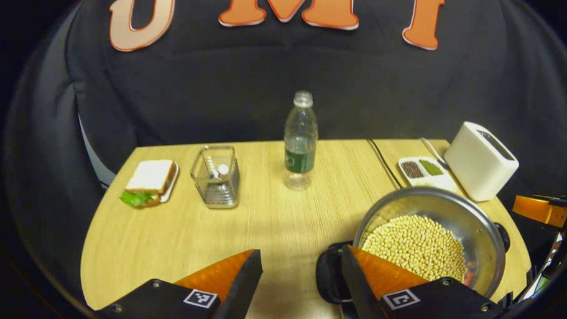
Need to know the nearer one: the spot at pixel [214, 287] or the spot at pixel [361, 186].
The spot at pixel [214, 287]
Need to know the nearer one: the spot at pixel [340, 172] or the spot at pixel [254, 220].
The spot at pixel [254, 220]
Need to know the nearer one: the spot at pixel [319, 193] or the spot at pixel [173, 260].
The spot at pixel [173, 260]
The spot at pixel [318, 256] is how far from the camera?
25.8 cm
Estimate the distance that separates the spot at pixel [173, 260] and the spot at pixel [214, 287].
23.7 cm
